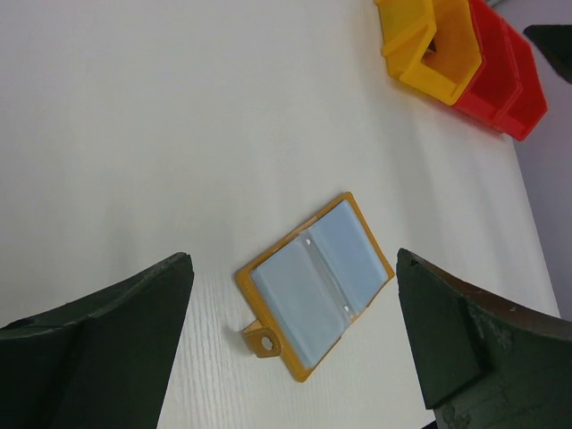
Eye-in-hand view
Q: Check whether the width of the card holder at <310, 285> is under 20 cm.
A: yes
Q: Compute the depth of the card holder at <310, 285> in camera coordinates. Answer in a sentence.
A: It's 29.9 cm away.
